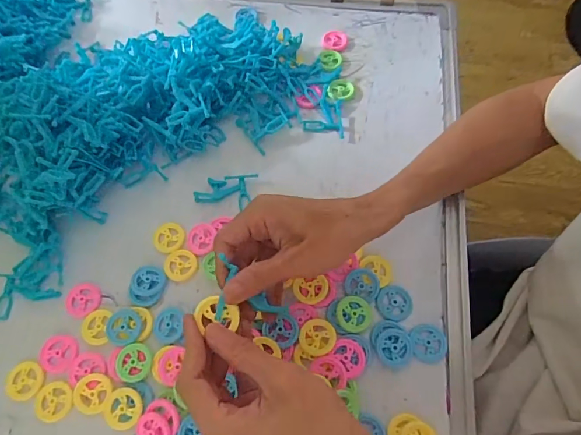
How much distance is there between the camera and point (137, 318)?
0.327 metres

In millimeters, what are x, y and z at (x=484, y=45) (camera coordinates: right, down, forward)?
(552, -490, 1162)

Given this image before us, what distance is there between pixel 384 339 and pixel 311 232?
0.395 feet

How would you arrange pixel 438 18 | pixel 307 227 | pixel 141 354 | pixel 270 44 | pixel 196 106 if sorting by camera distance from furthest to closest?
pixel 438 18
pixel 270 44
pixel 196 106
pixel 141 354
pixel 307 227

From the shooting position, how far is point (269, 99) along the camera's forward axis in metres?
0.424

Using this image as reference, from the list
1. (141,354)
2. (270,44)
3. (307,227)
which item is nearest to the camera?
(307,227)

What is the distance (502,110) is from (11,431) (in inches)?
19.49

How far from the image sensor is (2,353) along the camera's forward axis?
0.317 meters

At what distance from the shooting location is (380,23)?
0.494 m

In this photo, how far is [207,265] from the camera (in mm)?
348

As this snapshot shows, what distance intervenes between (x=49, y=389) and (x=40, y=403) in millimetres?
11

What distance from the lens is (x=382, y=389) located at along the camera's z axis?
308 millimetres

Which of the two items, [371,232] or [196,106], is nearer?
[371,232]

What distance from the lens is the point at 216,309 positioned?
0.258 m

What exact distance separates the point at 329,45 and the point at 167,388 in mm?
402

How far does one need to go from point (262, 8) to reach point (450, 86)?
0.248m

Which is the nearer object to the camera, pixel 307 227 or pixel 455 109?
pixel 307 227

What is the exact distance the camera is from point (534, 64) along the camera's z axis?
1.137 m

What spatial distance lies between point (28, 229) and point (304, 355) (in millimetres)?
266

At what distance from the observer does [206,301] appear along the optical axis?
0.259 metres

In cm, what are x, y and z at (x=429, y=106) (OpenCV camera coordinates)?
(15.1, -12.1, 44.0)

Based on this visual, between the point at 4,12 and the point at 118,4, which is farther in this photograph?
the point at 118,4

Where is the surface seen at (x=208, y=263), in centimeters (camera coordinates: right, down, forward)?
(-7.4, 4.2, 34.9)
